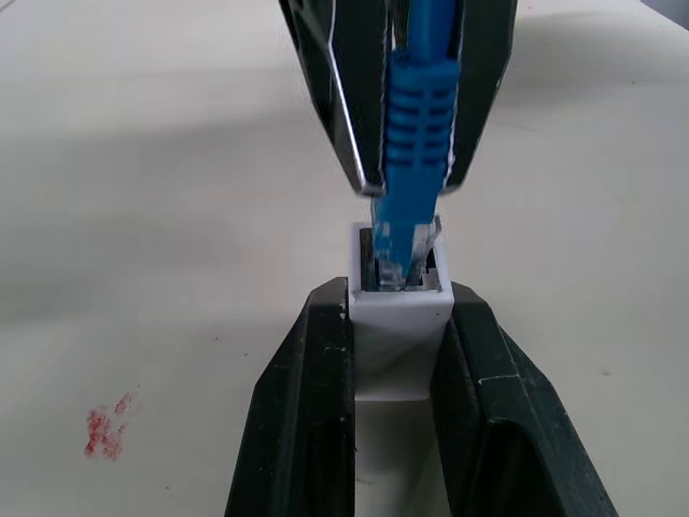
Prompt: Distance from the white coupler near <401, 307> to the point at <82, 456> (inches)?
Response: 3.0 inches.

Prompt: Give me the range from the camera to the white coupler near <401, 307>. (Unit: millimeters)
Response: 72 millimeters.

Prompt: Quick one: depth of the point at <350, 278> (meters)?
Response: 0.076 meters.

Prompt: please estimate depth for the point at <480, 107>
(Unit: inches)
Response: 2.4 inches.

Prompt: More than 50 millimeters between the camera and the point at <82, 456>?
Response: Yes.

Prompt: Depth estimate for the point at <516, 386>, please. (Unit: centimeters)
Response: 6.3 centimeters.

